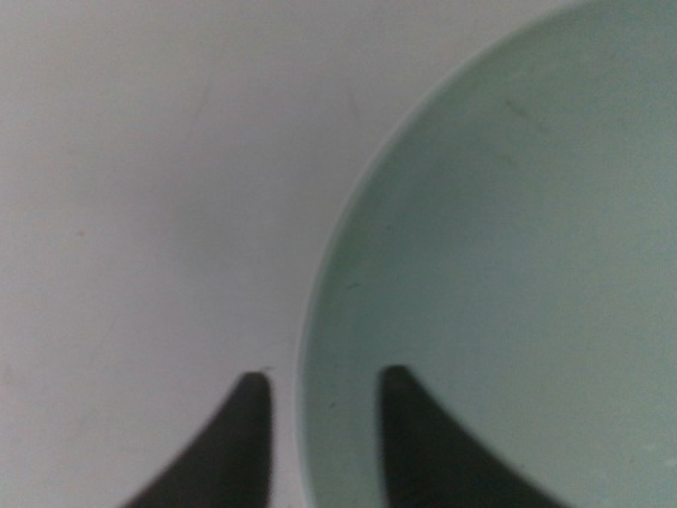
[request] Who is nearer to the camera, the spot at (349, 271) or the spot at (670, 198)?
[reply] the spot at (349, 271)
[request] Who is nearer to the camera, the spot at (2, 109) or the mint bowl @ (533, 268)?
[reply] the spot at (2, 109)
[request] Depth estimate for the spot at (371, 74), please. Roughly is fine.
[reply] 161 millimetres
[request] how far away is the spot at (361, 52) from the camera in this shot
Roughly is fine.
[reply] 160 millimetres
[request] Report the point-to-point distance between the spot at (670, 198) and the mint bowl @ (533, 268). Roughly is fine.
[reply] 47 millimetres
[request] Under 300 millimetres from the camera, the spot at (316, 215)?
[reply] yes
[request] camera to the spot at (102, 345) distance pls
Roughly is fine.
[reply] 150 millimetres
